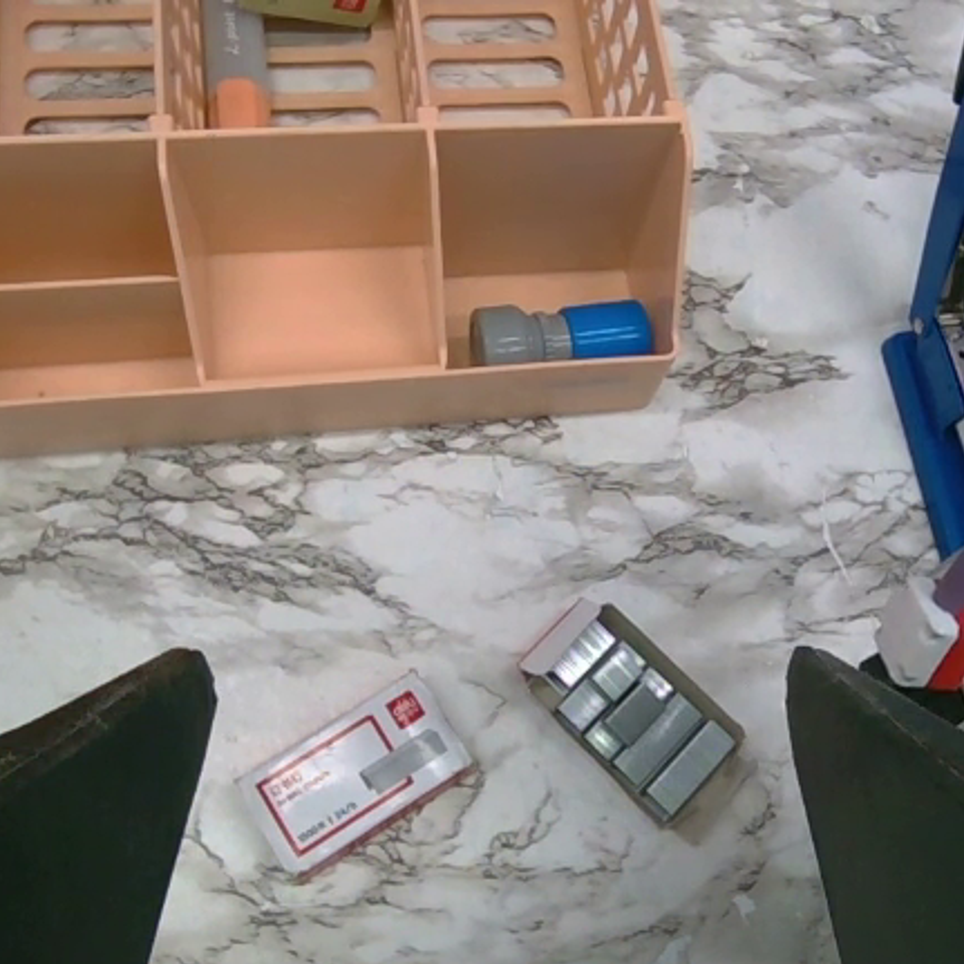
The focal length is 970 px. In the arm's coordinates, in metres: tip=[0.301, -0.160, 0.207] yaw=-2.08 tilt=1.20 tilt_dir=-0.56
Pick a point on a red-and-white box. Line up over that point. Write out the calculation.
Red-and-white box: at (372, 766)
Spot straight below the gripper: (445, 779)
Gap right in the picture ≈ -0.024 m
Gap up in the picture ≈ 0.005 m
Picture right, in the arm's axes = (cos(yaw), sin(yaw)) = (cos(-2.08), sin(-2.08)) = (-0.487, -0.873)
Picture up, in the arm's axes = (-sin(yaw), cos(yaw)) = (0.873, -0.487)
Move = gap right × picture right + gap up × picture up = -0.024 × (-0.487, -0.873) + 0.005 × (0.873, -0.487) = (0.016, 0.019) m
Goal = tip + move = (0.301, -0.160) + (0.016, 0.019) = (0.317, -0.141) m
Distance to move = √(0.016² + 0.019²) = 0.025 m
Already lined up (within 0.02 m)? 0.025 ≥ 0.02, so no
